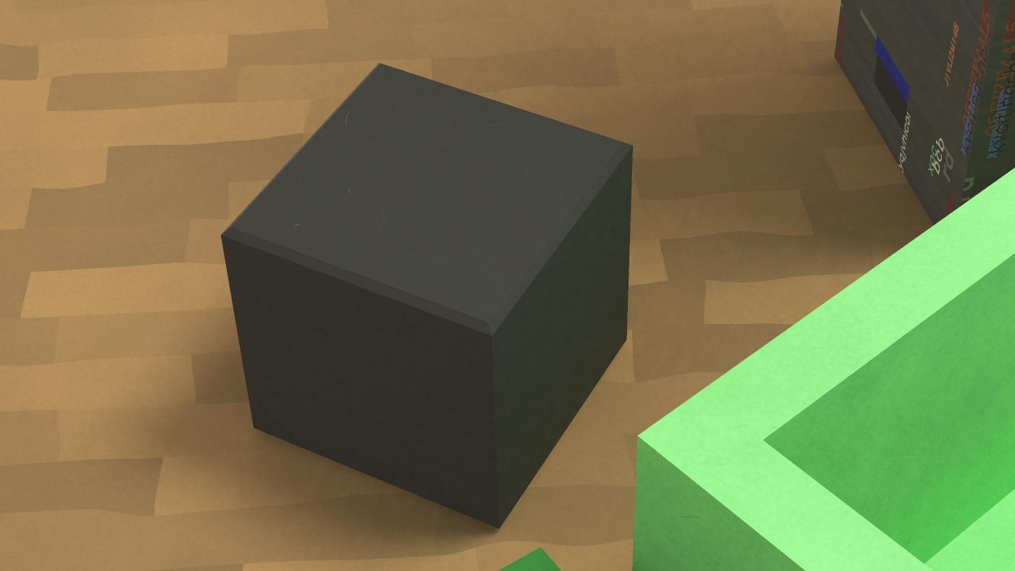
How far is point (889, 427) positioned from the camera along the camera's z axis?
304mm

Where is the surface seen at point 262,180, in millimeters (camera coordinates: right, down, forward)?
(-54, -23, 430)

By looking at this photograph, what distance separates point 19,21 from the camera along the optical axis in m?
0.47

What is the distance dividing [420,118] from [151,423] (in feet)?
0.27

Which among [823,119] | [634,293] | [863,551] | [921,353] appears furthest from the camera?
[823,119]

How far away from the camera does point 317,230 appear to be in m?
0.34

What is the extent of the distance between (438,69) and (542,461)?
0.405 feet

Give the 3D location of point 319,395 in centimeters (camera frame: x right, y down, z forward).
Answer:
(-3.4, 2.0, 35.9)

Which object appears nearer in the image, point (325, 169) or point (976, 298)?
point (976, 298)

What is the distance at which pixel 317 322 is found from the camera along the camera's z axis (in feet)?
1.13

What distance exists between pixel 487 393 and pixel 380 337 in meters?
0.02

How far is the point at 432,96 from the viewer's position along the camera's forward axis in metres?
0.36

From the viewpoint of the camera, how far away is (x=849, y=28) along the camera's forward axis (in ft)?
1.45

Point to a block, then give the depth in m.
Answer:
[433,288], 0.329 m

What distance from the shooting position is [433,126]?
35.9cm

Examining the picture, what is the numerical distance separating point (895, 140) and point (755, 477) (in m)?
0.17

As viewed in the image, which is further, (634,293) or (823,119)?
(823,119)

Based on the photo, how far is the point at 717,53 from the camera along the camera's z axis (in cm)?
45.8
